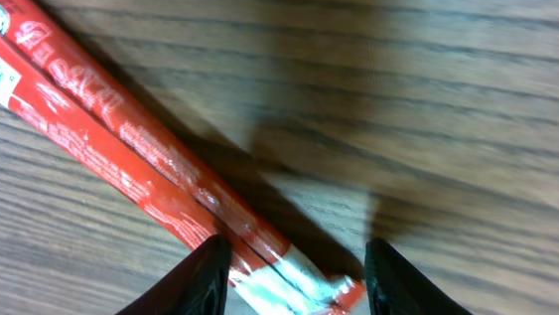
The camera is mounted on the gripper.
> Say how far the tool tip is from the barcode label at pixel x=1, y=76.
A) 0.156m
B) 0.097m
B
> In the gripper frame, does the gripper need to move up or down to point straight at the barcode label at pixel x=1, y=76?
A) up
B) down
A
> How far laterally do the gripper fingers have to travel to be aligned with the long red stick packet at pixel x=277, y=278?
0.007m left
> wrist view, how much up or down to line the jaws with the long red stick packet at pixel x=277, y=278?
0.011m down
